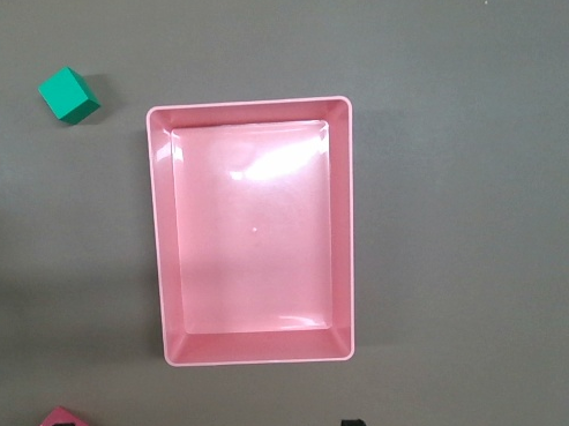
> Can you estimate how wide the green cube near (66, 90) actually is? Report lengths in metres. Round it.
0.06 metres
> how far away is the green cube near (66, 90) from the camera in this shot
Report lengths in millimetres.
570 millimetres
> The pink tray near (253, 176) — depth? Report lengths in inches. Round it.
25 inches
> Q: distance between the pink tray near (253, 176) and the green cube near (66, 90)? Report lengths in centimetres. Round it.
27 centimetres
